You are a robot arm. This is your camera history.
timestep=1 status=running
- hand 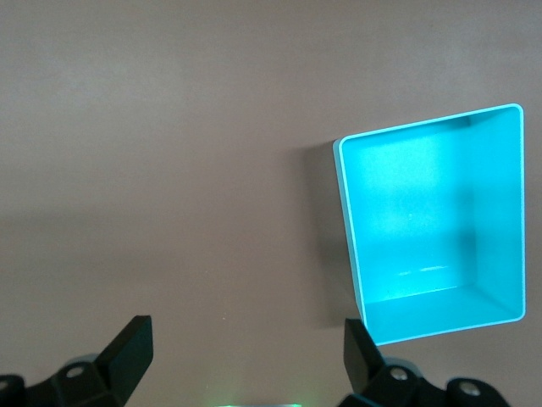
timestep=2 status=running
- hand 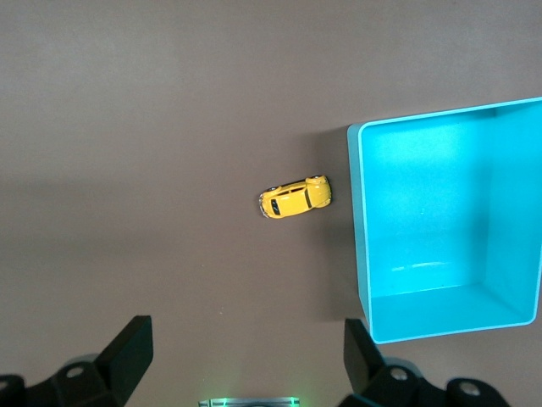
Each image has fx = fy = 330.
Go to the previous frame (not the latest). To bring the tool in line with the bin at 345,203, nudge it right.
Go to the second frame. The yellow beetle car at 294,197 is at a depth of 48.4 cm.
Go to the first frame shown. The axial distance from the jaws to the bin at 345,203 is 33.3 cm.
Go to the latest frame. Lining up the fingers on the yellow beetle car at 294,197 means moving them 4.5 cm to the right and 3.2 cm up.
